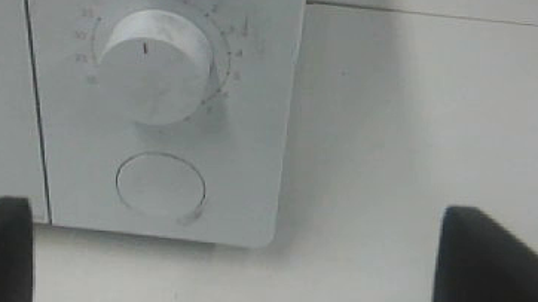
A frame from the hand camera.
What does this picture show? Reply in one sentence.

A close view of the control panel of a white appliance that looks like a microwave, with a round dial above an oval-looking button, on a pale surface with dark gripper fingers at the lower edges.

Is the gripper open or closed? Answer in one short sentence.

The gripper is open.

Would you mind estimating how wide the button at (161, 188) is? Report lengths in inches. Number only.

1.4

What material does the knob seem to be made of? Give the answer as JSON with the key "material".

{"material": "plastic"}

